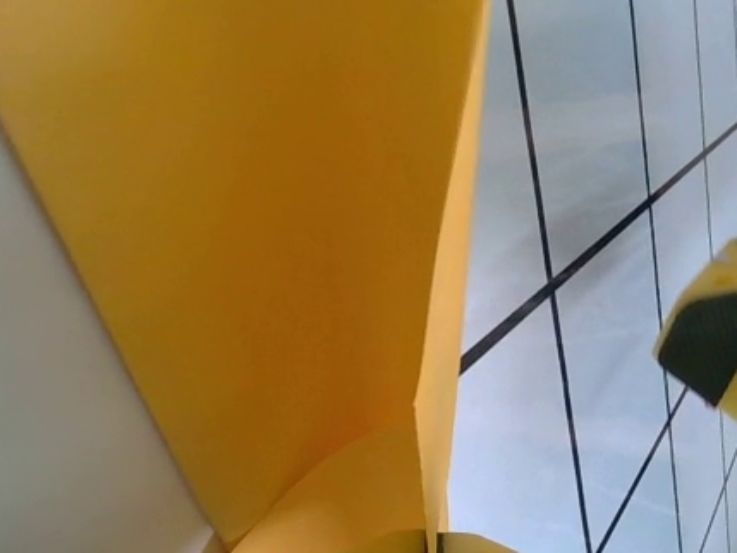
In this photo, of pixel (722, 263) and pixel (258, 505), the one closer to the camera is pixel (258, 505).
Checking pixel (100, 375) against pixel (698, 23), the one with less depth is pixel (100, 375).
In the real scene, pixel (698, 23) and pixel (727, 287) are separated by 10 in, point to point.
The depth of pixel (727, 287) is 5 in.
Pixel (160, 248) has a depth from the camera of 4 in.
